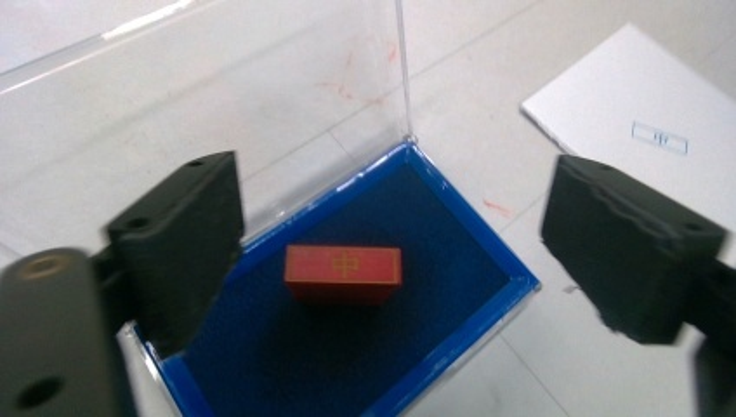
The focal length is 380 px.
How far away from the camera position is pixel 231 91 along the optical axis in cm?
19.2

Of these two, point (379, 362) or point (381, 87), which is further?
point (381, 87)

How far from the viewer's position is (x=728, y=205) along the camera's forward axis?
7.45 inches

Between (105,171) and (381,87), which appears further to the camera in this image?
(381,87)

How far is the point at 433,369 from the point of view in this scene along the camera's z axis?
0.135 m

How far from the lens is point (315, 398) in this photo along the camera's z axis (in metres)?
0.129

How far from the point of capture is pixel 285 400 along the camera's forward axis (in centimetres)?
12.9

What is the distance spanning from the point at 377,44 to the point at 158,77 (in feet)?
0.383

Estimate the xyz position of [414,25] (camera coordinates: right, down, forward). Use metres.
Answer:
(0.027, -0.107, 0.219)

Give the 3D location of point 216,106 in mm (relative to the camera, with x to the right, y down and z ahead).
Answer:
(-76, -51, 187)

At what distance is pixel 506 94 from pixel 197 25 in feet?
0.570

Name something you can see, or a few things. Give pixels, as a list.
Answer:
- clear-walled case (452, 348)

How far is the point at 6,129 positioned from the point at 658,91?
338 mm

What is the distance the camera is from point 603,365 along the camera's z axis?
156 mm

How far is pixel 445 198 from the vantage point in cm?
16.2

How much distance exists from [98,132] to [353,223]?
5.12 inches

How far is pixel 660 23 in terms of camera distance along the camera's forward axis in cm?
23.7

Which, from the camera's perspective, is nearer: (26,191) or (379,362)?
(379,362)
